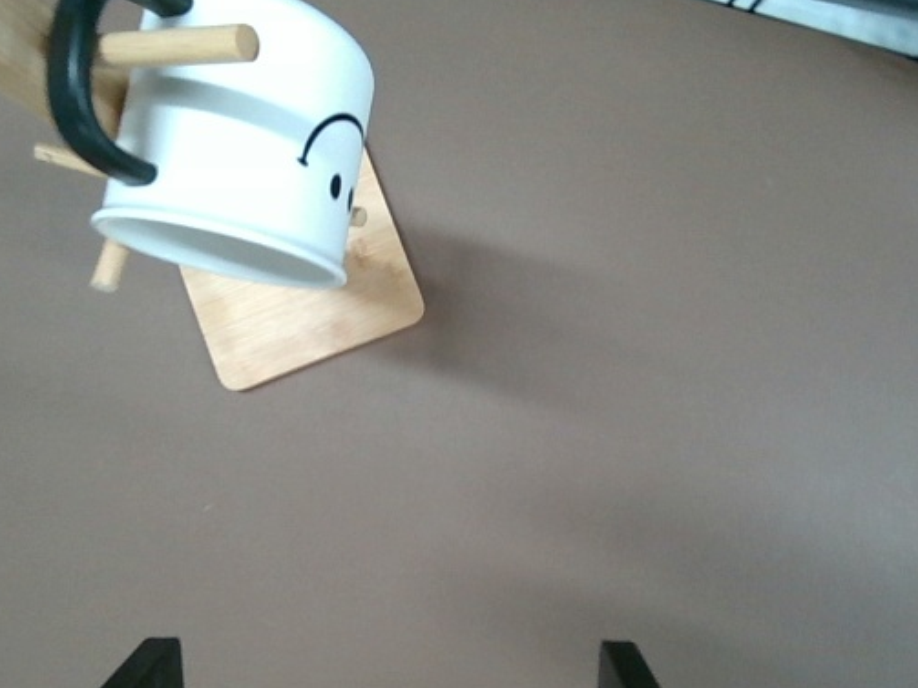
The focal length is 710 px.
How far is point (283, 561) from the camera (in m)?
0.526
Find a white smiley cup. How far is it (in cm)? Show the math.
Pixel: (232, 161)
Edge pixels: (49, 102), (362, 147)
Size in the image = sqrt((362 - 49)^2 + (147 - 102)^2) = 316 px
Physical size ≈ 10.5 cm
Distance = focal length * physical size / size in the image = 710 * 10.5 / 316 = 23.6 cm
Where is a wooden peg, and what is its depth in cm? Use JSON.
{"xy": [110, 265], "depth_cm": 29.3}
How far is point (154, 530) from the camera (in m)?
0.535
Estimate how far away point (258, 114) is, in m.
0.232
